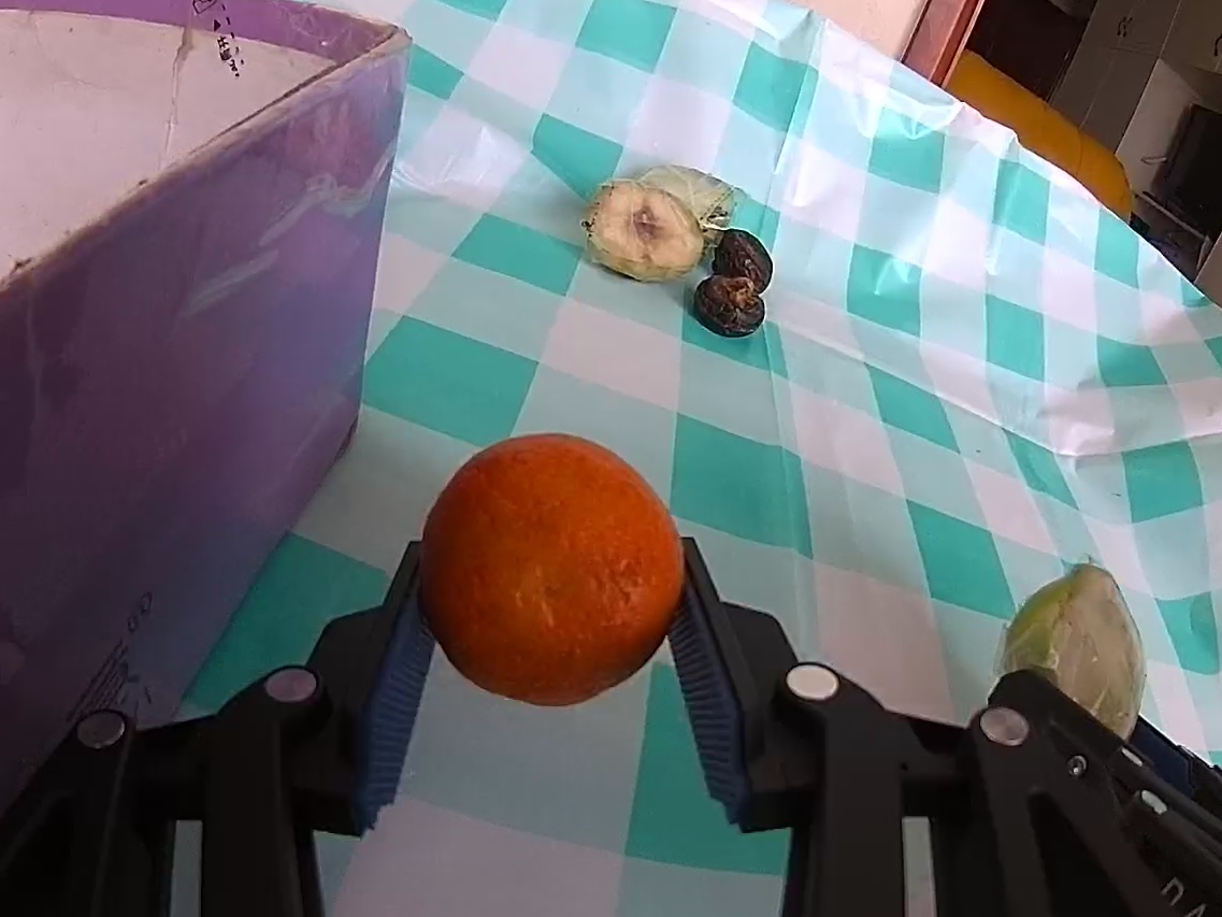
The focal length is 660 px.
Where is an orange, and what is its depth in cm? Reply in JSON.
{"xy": [548, 550], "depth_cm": 9.4}
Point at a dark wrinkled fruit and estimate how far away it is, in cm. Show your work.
Pixel: (728, 303)
Endpoints: (693, 306), (763, 306)
Size in the image = 763 - 693 = 70 px
Real size ≈ 3.5 cm
Depth = focal length · real size / size in the image = 660 · 3.5 / 70 = 33.0 cm
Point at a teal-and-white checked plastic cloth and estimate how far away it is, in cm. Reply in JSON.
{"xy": [978, 390], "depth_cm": 37.3}
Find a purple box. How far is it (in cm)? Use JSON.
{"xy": [65, 283], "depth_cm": 4.7}
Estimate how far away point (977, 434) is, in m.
0.334
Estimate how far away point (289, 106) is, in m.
0.080
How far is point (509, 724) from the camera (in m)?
0.144
